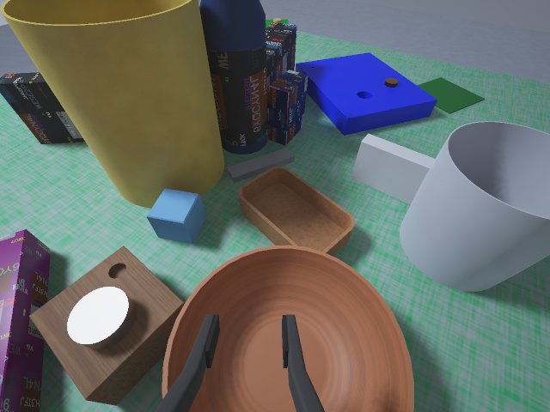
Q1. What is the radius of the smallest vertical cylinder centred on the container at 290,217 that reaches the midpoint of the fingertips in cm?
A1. about 13.6 cm

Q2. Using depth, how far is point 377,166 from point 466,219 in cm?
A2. about 12.4 cm

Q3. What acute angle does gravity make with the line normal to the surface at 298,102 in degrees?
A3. about 90°

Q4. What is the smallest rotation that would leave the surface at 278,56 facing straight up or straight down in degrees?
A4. about 89°

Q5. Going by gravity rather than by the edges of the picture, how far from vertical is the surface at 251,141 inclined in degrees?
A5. about 1°

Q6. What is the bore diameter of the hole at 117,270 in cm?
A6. about 1.3 cm

